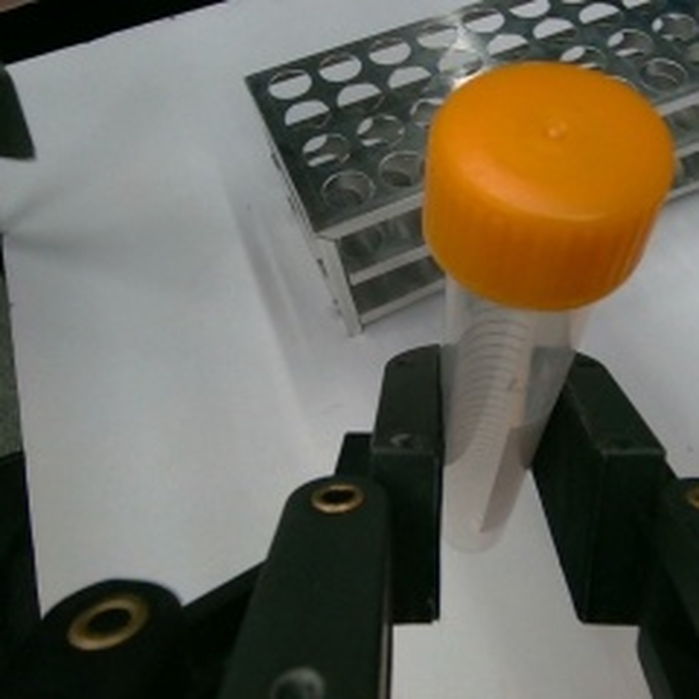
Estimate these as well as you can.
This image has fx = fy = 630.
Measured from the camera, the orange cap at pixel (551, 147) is 0.048 m away.
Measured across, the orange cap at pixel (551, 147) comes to 0.019 m.
